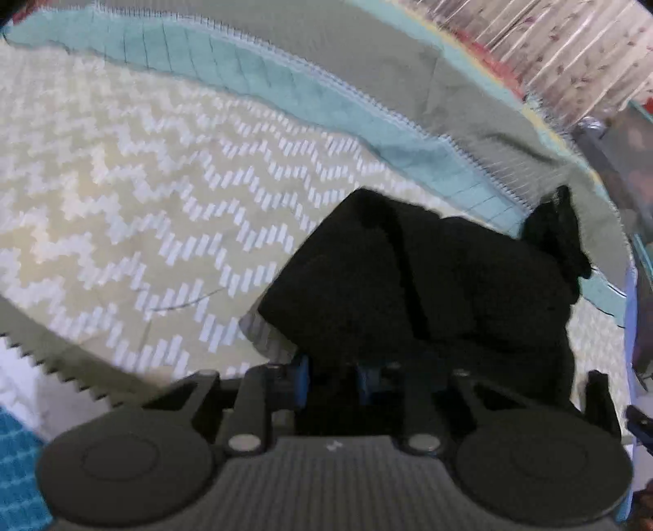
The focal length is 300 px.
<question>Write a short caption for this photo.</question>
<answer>A robot gripper hovers over a crumpled black cloth lying on patterned bedding.</answer>
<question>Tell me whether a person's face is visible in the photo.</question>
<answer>No, no face is visible.</answer>
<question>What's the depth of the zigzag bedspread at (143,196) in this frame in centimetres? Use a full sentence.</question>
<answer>The camera depth at the zigzag bedspread at (143,196) is 14.9 centimeters.</answer>
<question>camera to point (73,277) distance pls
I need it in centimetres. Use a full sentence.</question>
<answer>Point (73,277) has a depth from the camera of 11.0 centimeters.</answer>
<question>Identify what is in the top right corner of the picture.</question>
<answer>It is a pale, pleated fabric with a small reddish pattern, which looks like a curtain.</answer>
